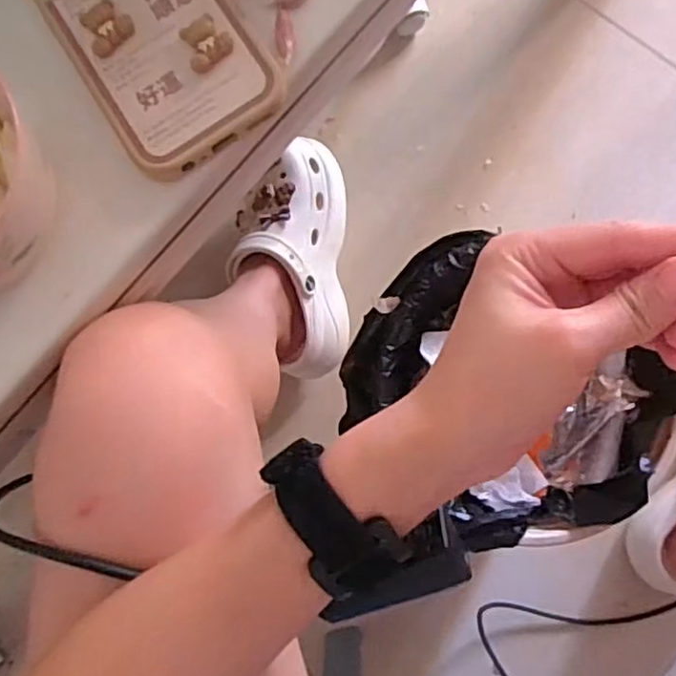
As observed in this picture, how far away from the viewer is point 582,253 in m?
0.235

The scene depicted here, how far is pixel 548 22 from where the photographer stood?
2.679 feet

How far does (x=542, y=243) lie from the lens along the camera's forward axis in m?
0.241

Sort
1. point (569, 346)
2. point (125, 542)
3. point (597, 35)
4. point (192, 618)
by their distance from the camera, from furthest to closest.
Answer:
point (597, 35) → point (125, 542) → point (192, 618) → point (569, 346)

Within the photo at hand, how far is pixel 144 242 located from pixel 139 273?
0.058 feet

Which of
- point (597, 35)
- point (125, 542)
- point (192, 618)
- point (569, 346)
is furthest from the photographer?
point (597, 35)

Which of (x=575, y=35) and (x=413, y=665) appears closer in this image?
(x=413, y=665)

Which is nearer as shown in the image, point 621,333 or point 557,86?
point 621,333

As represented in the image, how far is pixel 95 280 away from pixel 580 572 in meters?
0.620

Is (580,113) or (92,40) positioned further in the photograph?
(580,113)

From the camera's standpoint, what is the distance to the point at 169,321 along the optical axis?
0.323 metres

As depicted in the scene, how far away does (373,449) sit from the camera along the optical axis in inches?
9.68

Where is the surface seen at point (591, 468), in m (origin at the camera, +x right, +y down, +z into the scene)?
(0.199, 0.102, 0.526)

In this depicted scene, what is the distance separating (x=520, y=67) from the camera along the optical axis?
816 millimetres

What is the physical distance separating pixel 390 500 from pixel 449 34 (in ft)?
2.382

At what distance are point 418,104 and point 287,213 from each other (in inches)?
10.08

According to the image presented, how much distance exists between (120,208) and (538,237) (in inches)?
7.65

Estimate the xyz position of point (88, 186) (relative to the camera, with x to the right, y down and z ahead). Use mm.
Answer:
(-119, -72, 317)

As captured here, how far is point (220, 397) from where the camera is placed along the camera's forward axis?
314 mm

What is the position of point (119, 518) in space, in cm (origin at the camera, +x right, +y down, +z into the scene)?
(-9.4, 7.8, 28.7)

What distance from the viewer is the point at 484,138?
2.635 feet

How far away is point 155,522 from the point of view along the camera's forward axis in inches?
11.42

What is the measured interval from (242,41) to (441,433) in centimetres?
20.1
